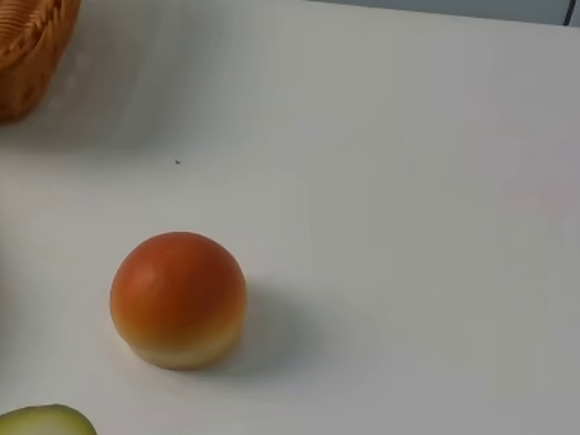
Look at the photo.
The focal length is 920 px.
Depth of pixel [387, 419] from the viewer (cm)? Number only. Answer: 42.7
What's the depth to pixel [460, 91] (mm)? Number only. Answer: 596
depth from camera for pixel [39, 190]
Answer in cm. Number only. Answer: 51.2
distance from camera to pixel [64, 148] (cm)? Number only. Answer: 53.7
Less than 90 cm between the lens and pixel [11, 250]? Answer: Yep
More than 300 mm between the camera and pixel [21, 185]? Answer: Yep
